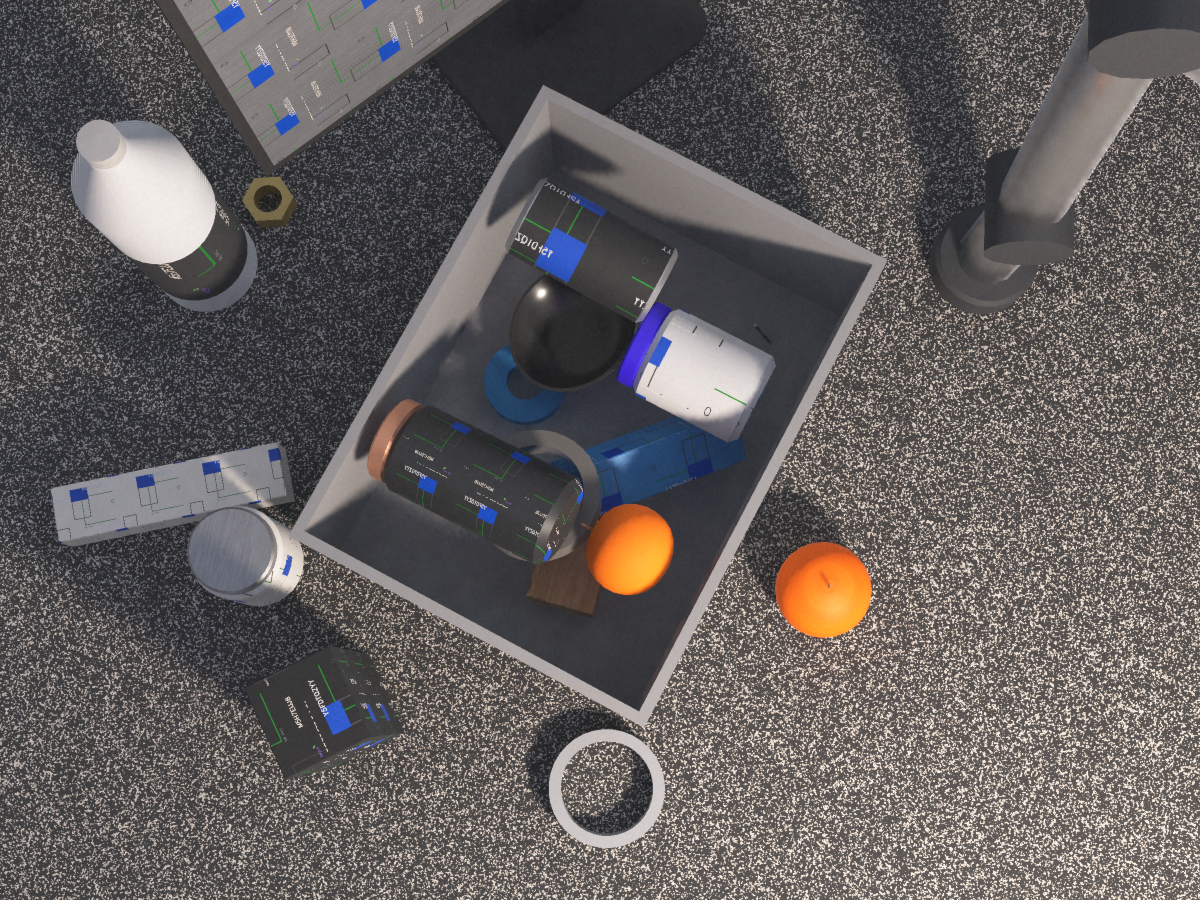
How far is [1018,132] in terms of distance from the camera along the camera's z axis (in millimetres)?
1433

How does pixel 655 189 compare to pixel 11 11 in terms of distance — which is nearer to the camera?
pixel 655 189

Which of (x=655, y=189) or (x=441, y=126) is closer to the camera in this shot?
(x=655, y=189)

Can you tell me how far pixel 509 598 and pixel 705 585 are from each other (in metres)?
0.23

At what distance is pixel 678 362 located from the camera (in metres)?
1.26

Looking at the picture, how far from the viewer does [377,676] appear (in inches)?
53.10

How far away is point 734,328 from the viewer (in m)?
1.40

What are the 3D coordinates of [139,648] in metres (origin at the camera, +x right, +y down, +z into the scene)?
(-0.388, 0.167, 1.363)

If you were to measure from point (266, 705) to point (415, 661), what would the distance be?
22.2 centimetres

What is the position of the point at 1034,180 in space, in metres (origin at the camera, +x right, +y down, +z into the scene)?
(0.303, -0.188, 1.127)

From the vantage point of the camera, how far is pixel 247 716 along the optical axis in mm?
1354

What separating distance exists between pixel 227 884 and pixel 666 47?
81.0 cm

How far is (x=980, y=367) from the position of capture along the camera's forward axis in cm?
140.0

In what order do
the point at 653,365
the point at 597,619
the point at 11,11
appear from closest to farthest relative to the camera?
the point at 653,365
the point at 597,619
the point at 11,11

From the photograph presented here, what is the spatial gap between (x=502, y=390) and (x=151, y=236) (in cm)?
32.7

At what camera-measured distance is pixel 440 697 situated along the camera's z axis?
135.6 centimetres

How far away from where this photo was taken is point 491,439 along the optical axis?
1.21 metres

